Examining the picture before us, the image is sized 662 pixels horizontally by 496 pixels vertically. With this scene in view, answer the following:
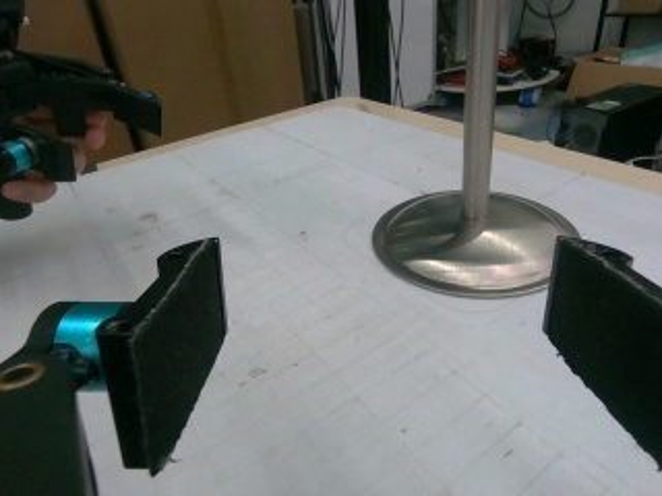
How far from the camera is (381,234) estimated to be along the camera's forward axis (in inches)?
13.60

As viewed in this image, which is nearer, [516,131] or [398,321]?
[398,321]

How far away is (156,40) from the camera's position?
5.498 feet

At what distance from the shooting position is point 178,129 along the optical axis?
73.03 inches

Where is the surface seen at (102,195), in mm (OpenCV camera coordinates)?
(-242, -56, 479)

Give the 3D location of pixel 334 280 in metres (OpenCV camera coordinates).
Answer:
(0.002, 0.022, 0.308)

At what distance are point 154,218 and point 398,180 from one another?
233mm

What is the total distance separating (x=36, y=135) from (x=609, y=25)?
3.669m

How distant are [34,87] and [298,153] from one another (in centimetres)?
28.0

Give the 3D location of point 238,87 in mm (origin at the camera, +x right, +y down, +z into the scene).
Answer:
(-395, -689, 1935)

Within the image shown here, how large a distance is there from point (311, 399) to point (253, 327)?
68mm

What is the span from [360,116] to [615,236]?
1.276 ft

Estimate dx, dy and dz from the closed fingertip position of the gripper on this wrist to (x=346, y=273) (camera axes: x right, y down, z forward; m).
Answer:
(0.000, 0.012, 0.201)

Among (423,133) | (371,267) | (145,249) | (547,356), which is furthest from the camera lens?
(423,133)

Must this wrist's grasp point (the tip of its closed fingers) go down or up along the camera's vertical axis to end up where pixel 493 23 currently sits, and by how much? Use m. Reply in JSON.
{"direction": "up", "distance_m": 0.135}

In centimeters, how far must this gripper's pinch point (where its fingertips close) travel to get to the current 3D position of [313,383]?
13.8

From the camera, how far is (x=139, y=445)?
0.213 feet

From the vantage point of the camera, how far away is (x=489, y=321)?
0.257 meters

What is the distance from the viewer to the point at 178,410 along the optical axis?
2.98 inches

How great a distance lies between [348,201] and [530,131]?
2378mm

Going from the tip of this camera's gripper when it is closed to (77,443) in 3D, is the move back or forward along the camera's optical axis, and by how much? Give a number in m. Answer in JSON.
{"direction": "back", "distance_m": 0.063}

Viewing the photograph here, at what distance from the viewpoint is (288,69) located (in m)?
2.031

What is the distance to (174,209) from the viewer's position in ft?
1.407

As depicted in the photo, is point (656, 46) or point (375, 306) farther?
point (656, 46)

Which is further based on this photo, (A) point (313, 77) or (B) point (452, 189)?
(A) point (313, 77)

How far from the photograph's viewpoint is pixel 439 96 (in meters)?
2.934

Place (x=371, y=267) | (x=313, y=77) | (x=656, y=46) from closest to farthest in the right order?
(x=371, y=267)
(x=313, y=77)
(x=656, y=46)
